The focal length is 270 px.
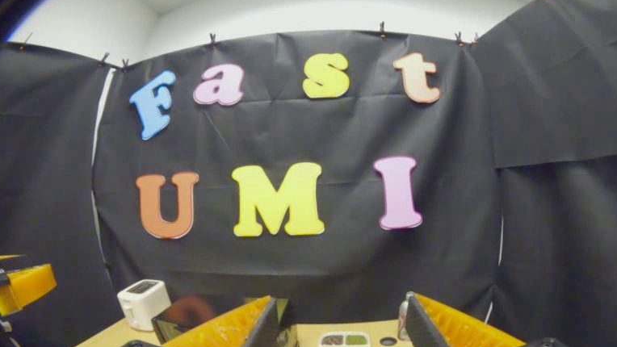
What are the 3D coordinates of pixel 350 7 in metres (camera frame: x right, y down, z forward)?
(0.211, -1.173, 1.269)

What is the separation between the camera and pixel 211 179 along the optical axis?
101.4cm

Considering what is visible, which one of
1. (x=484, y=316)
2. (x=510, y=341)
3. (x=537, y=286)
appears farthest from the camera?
(x=484, y=316)

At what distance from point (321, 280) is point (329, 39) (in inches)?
50.28

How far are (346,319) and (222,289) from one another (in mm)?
515

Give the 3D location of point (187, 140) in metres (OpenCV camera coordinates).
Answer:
(-0.540, -0.180, 1.064)

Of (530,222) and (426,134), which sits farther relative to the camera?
(426,134)

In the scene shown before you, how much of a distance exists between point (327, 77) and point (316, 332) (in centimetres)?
118.7

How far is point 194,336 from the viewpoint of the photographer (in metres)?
0.086

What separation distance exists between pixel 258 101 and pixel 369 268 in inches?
35.77

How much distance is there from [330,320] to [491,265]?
74.1 centimetres

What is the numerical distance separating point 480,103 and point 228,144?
45.69 inches

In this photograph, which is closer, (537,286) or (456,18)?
(537,286)

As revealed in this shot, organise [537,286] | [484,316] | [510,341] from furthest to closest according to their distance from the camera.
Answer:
[484,316] > [537,286] > [510,341]

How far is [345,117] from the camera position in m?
1.062

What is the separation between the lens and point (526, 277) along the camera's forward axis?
631 mm

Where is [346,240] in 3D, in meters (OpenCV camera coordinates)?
(0.137, 0.279, 0.926)

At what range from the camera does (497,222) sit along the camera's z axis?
2.857 feet

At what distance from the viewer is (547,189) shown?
23.57 inches

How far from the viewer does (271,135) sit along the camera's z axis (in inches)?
41.74

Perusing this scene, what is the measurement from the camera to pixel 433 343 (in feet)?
0.256

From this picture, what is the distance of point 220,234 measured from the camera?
956 mm

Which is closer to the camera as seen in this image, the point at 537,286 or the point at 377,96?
the point at 537,286
